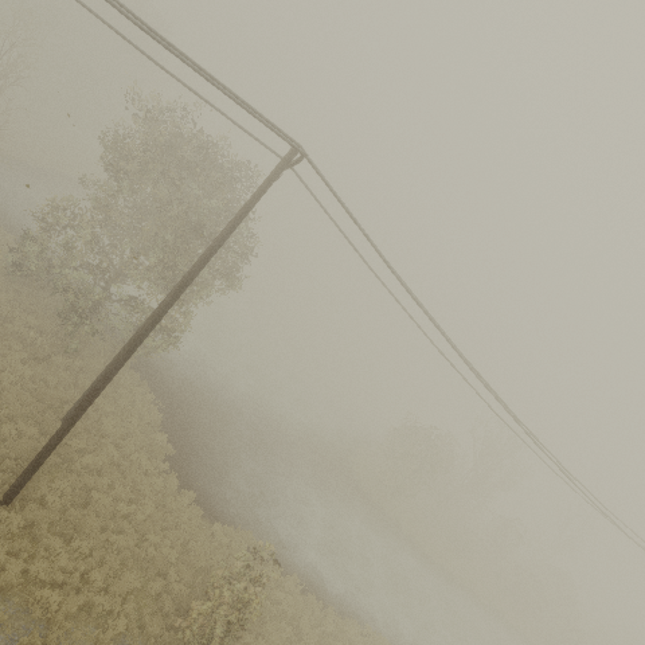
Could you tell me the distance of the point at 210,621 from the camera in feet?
37.0

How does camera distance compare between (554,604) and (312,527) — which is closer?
(312,527)

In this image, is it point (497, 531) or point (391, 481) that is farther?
point (497, 531)

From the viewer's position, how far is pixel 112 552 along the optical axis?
12.8 metres

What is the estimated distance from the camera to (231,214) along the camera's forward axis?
63.3ft

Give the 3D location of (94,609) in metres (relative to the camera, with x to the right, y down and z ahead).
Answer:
(-5.98, 7.52, 10.89)

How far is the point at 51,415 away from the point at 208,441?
8132 millimetres

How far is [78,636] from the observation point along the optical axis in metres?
10.1

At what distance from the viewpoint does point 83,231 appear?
61.2 feet

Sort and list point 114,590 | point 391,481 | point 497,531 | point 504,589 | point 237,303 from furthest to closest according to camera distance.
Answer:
1. point 237,303
2. point 497,531
3. point 504,589
4. point 391,481
5. point 114,590

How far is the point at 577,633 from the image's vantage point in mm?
32453

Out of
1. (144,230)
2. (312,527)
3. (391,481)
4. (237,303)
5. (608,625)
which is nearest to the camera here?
(144,230)

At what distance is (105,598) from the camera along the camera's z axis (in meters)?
11.3

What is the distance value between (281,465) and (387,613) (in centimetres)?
925

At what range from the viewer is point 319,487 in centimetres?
2675

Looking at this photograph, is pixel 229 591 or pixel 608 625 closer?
pixel 229 591

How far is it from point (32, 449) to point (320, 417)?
26323 mm
